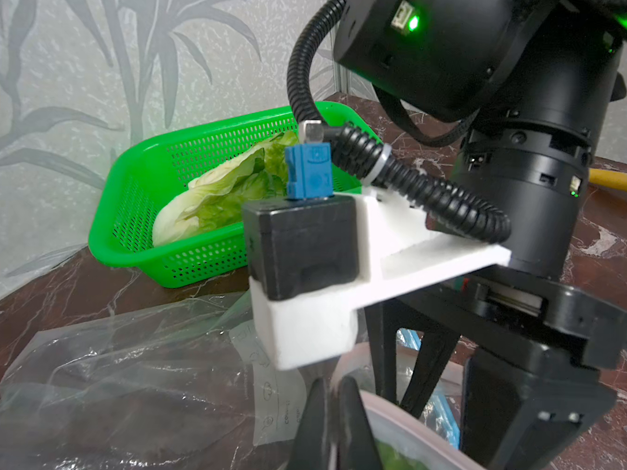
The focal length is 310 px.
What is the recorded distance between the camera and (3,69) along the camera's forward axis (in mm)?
407

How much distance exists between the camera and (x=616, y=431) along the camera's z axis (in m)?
0.26

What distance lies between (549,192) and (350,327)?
0.308 ft

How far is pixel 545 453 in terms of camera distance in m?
0.12

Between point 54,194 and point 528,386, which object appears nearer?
point 528,386

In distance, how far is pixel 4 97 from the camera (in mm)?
419

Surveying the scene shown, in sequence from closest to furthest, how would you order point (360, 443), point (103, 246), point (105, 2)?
1. point (360, 443)
2. point (103, 246)
3. point (105, 2)

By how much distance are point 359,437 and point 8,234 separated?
59.2 centimetres

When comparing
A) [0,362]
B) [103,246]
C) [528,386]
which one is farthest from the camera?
[0,362]

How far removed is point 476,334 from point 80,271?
21.23 inches

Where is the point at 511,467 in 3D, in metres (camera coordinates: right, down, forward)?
(0.077, 0.085, 0.121)

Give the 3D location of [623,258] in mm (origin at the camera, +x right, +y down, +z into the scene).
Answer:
(398, 29, 370)

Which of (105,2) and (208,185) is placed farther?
(105,2)

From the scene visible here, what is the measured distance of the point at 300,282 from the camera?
91 mm

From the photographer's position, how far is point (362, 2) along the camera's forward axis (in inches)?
4.32

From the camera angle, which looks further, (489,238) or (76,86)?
(76,86)

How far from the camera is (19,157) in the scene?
1.483 ft

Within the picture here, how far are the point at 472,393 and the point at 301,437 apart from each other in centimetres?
7.3

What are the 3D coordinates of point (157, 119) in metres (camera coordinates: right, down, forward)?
(-0.269, -0.189, 0.561)

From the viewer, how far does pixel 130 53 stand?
49.4cm

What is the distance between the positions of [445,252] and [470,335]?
31 mm

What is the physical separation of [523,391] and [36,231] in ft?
2.04

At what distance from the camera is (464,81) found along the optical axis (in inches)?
4.36
